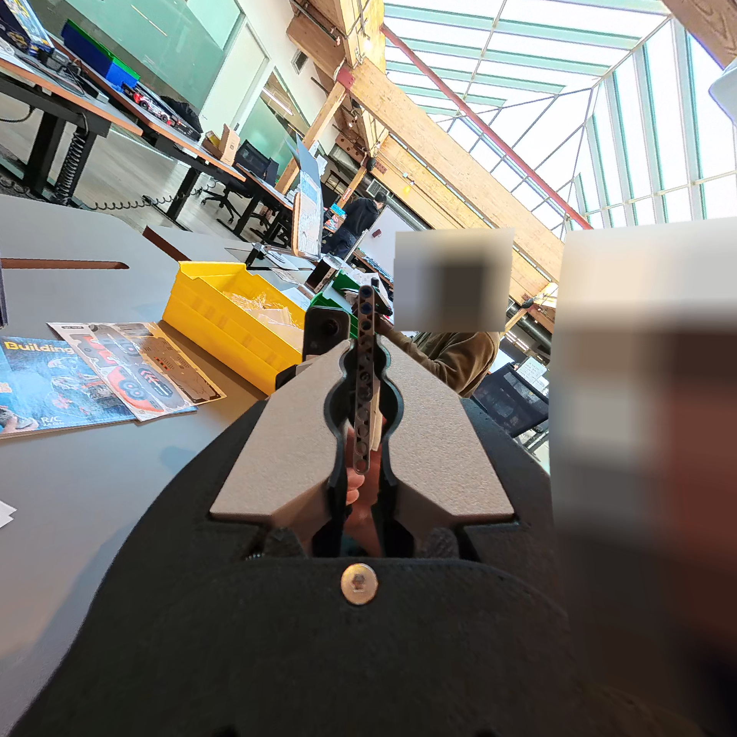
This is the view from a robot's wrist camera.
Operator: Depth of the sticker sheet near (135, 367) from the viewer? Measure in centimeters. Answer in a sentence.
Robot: The estimated depth of the sticker sheet near (135, 367) from the camera is 38.7 centimeters.
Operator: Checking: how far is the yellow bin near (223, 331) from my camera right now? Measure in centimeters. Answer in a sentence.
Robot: The range from the camera to the yellow bin near (223, 331) is 48.8 centimeters.
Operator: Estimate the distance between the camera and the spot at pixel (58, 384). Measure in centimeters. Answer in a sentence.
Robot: The camera depth at the spot at pixel (58, 384) is 30.5 centimeters.
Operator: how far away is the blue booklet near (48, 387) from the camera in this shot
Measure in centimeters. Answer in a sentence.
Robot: Seen from the camera, the blue booklet near (48, 387) lies at a depth of 29.6 centimeters.
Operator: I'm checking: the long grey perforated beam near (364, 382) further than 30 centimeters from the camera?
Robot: No
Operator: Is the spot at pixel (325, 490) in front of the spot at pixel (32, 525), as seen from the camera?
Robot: Yes
